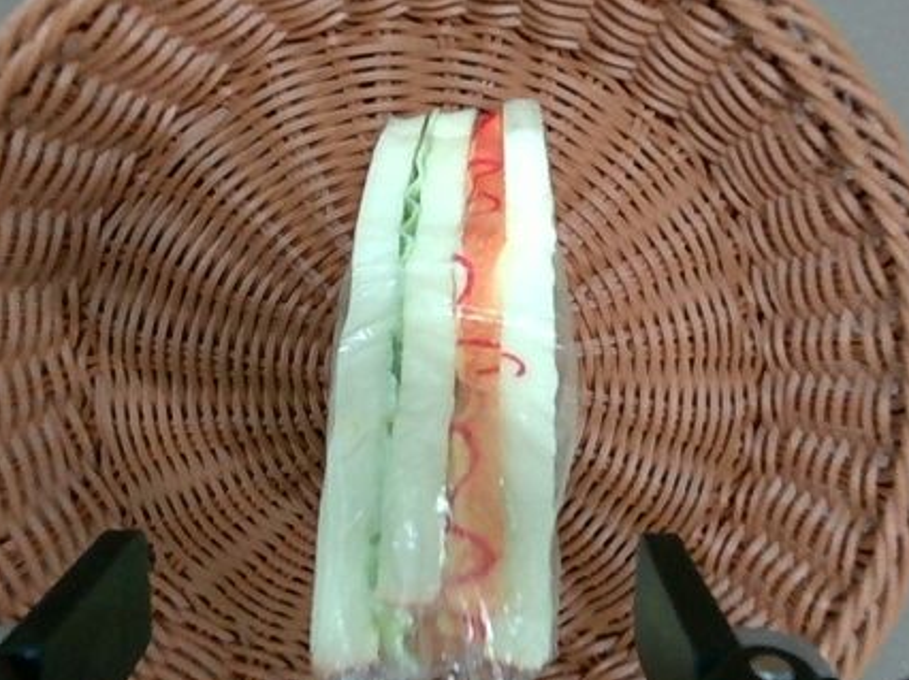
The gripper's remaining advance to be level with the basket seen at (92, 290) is 10.7cm.
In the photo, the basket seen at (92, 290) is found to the left of the gripper.
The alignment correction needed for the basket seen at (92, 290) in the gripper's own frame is 10.4cm to the left and 3.2cm up.
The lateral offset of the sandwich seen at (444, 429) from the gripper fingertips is 0.9cm to the right.
